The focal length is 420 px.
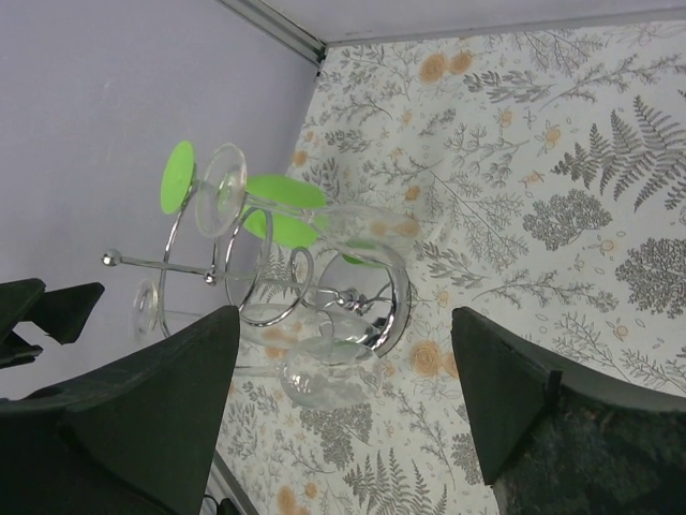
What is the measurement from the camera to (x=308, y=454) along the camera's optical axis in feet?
1.846

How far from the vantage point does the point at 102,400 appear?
0.068 m

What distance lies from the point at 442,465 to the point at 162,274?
34.3 centimetres

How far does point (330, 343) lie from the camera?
0.407m

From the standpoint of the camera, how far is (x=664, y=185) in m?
0.336

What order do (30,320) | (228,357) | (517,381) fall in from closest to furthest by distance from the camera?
(517,381) < (228,357) < (30,320)

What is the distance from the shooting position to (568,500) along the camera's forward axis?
0.242 feet

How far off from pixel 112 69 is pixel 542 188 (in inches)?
22.55

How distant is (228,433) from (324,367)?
1.323ft

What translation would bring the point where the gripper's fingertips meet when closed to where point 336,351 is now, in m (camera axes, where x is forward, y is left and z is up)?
(0.253, 0.010, -0.066)

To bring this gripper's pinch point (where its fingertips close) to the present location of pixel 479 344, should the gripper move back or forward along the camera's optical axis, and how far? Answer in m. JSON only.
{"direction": "back", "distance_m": 0.032}

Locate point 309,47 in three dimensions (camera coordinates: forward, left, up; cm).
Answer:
(72.4, 6.5, 37.2)

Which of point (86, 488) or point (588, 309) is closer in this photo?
point (86, 488)

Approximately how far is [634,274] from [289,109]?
1.986ft

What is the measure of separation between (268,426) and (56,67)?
0.568m

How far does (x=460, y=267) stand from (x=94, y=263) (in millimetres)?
536

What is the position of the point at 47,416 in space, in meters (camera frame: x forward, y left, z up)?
(0.055, 0.040, -0.021)

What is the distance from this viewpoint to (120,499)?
7.5 centimetres

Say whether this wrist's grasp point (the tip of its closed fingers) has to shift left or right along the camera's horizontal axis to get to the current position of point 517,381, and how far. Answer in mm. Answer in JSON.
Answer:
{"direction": "right", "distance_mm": 38}

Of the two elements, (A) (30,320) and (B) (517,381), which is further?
(A) (30,320)

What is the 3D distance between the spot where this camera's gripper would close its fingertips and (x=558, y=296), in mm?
299

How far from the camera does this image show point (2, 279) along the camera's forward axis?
0.566 m

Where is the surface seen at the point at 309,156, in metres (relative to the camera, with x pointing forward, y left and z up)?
(0.676, 0.060, 0.171)

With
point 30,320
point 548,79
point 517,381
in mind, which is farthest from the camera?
point 30,320

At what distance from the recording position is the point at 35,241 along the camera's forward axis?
0.576 metres

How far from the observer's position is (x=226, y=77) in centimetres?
66.9

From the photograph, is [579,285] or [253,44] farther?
[253,44]
